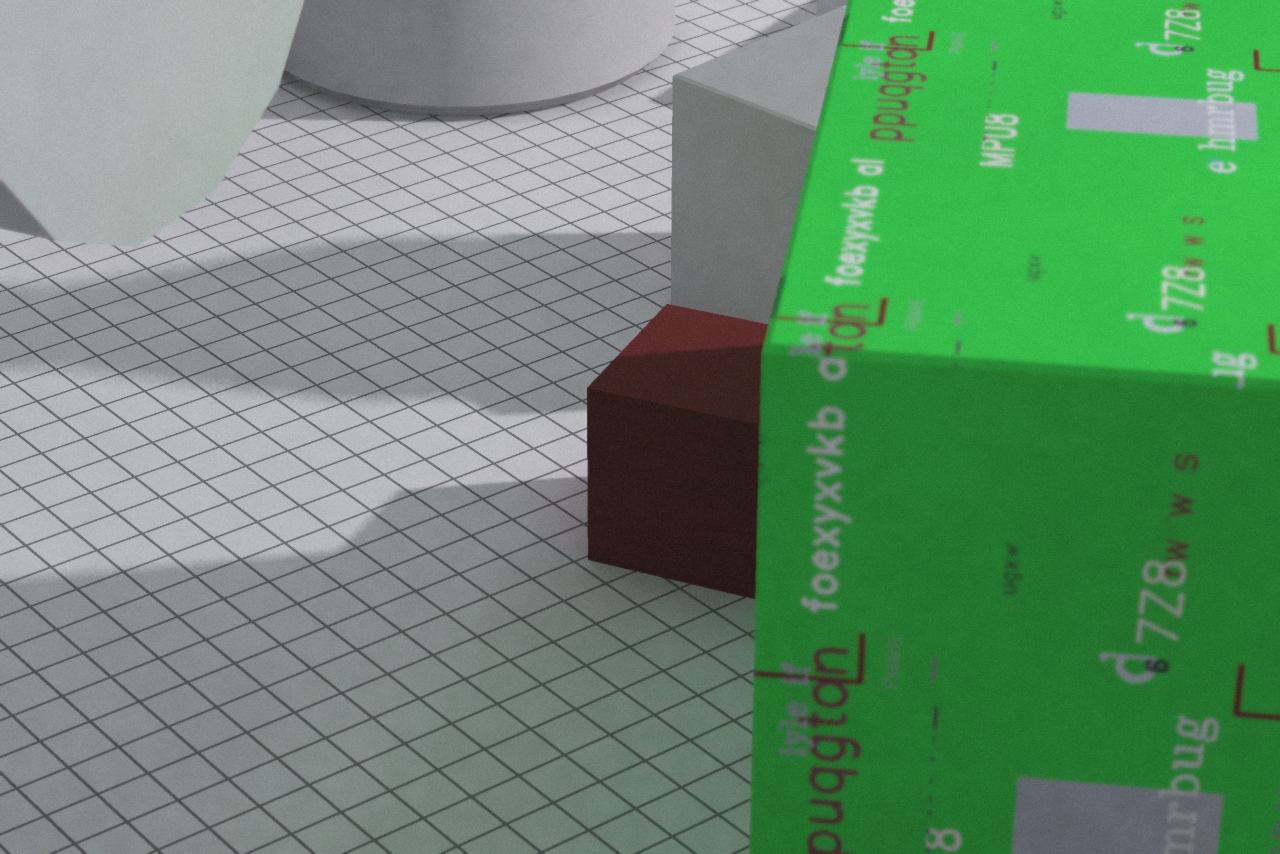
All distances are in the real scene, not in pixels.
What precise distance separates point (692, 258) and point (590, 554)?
98mm

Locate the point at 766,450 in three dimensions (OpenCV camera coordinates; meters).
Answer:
(0.013, 0.002, 0.325)

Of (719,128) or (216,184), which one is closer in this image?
(216,184)

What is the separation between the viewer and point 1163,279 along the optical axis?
333 millimetres

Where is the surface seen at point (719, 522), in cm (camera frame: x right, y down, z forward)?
(1.4, 1.7, 55.7)

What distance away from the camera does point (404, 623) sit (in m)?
0.554

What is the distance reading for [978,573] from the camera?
1.078 ft

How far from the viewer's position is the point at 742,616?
557 millimetres

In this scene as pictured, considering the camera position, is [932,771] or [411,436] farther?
[411,436]

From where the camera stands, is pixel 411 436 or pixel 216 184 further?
pixel 411 436

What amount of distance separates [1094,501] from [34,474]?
1.049ft

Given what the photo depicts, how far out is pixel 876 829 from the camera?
346mm

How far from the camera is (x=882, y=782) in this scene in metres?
0.343

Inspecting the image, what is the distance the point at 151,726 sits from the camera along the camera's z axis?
527 mm

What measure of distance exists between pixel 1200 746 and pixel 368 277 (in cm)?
36.2

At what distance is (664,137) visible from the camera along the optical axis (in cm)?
73.5
